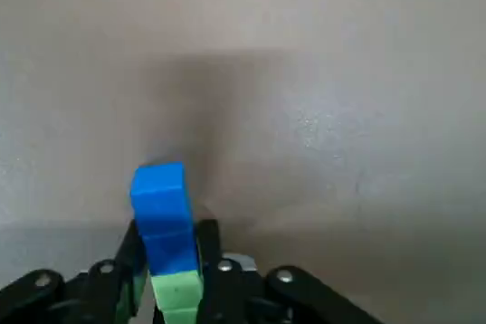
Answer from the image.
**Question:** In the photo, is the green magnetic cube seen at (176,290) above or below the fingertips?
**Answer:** The green magnetic cube seen at (176,290) appears below the fingertips in the photo.

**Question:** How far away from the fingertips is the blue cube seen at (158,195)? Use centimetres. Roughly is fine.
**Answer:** The blue cube seen at (158,195) is 4 cm away.

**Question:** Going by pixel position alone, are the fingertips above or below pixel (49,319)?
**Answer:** In the shot, the fingertips are above pixel (49,319).

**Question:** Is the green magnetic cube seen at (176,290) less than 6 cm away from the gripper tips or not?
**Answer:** Yes.

